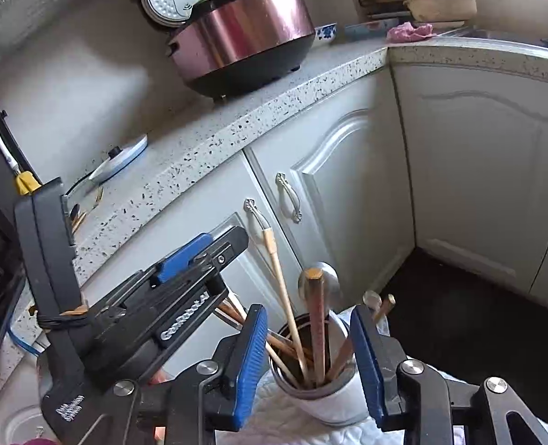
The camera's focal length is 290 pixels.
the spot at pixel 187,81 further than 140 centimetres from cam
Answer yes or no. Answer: No.
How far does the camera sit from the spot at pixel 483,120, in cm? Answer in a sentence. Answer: The camera is 47.7 centimetres from the spot at pixel 483,120.
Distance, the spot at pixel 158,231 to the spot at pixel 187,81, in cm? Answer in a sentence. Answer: It comes to 37.7 centimetres.
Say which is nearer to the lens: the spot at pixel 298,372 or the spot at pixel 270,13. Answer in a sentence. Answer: I'd say the spot at pixel 298,372.
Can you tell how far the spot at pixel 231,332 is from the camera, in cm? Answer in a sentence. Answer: The depth is 51.2 centimetres.
